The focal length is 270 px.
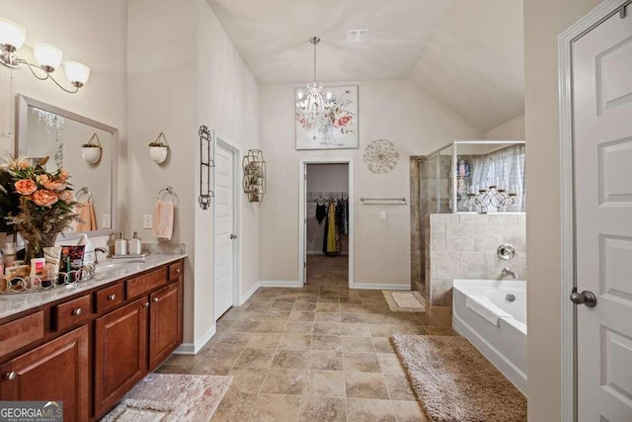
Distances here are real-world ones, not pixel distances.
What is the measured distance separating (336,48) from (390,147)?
1.68 m

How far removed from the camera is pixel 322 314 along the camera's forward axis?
3305mm

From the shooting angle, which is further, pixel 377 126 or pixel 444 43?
pixel 377 126

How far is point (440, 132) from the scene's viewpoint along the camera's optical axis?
429cm

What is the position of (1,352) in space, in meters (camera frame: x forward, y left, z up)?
(1.06, 1.25, -0.56)

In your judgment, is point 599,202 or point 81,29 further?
point 81,29

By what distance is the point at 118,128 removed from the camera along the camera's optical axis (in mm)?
2350

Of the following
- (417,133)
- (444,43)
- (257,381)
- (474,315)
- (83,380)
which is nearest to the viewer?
(83,380)

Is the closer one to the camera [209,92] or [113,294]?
[113,294]

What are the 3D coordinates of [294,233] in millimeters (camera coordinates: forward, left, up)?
(4469, 354, -379)

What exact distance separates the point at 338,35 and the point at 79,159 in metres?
2.88

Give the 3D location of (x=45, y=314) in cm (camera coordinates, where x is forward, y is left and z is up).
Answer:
(125, 126, -48)

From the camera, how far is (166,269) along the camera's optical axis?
85.0 inches

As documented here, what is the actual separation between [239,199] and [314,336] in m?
1.97

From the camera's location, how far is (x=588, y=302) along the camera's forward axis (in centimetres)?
112

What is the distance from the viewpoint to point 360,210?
173 inches

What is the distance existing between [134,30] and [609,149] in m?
3.42

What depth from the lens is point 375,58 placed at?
12.1ft

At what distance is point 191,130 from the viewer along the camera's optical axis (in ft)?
7.82

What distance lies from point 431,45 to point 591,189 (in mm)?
2980

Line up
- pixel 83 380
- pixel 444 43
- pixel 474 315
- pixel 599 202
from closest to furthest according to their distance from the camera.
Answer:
pixel 599 202, pixel 83 380, pixel 474 315, pixel 444 43

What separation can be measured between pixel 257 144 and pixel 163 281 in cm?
283

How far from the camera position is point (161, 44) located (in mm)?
2418
